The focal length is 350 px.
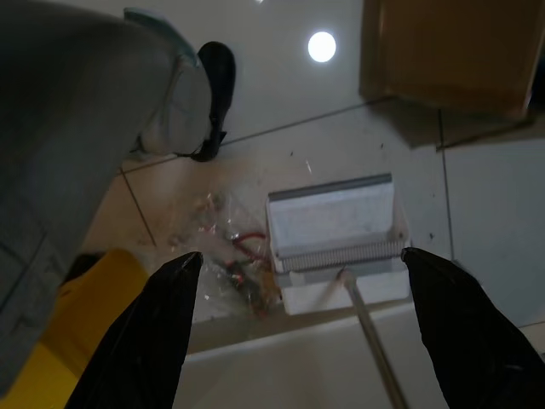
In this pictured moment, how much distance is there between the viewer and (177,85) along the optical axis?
260mm

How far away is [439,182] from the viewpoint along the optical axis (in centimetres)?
63.9

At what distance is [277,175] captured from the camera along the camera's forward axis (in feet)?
2.058

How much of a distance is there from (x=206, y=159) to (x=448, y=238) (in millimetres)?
478

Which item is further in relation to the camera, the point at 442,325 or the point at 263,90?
the point at 263,90

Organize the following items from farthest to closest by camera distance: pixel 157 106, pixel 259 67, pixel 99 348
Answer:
pixel 259 67, pixel 157 106, pixel 99 348

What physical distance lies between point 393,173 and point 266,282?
0.320 m

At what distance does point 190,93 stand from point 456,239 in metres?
0.586

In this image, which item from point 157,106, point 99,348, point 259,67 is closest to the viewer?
point 99,348

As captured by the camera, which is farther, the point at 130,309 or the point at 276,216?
the point at 276,216

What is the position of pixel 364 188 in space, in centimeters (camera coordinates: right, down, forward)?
(15.5, -2.1, 59.8)

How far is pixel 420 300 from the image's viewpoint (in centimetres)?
9.9

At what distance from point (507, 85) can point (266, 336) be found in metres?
0.558

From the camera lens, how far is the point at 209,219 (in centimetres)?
62.9

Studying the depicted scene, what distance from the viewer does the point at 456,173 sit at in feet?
2.079

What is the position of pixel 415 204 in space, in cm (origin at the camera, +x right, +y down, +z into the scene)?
(26.5, 0.6, 64.9)

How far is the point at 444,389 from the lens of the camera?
0.273 ft

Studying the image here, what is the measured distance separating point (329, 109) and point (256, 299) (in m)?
0.388

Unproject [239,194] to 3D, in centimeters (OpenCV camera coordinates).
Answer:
(-6.5, -1.1, 63.2)

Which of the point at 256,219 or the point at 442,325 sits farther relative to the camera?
the point at 256,219

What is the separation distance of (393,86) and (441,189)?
22.5cm

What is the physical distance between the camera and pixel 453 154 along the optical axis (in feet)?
2.046

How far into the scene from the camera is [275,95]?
0.584 metres
